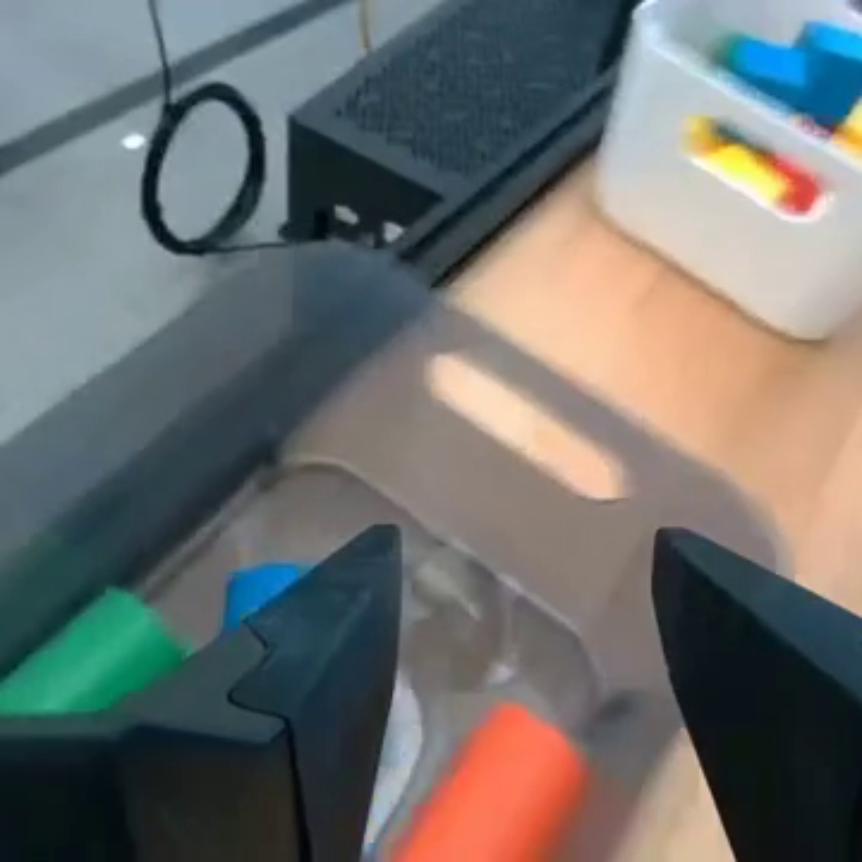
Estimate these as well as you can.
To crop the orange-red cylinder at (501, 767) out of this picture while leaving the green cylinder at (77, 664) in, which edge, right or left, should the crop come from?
Right
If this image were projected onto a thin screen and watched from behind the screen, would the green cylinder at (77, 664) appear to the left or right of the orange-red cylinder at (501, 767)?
Right
